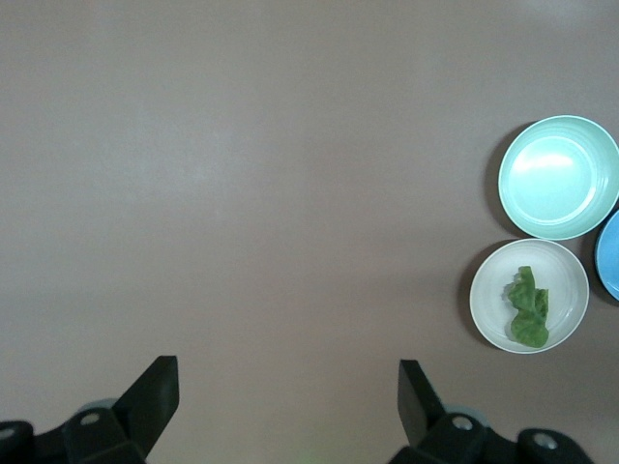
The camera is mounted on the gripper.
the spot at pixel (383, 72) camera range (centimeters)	59.8
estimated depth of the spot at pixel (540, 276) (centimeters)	63.1
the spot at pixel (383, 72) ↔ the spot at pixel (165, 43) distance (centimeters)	35.1
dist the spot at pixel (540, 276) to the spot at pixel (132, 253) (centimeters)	69.4
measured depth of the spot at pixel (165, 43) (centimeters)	59.5
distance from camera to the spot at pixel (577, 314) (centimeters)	62.5
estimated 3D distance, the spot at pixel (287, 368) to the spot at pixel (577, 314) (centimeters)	50.2
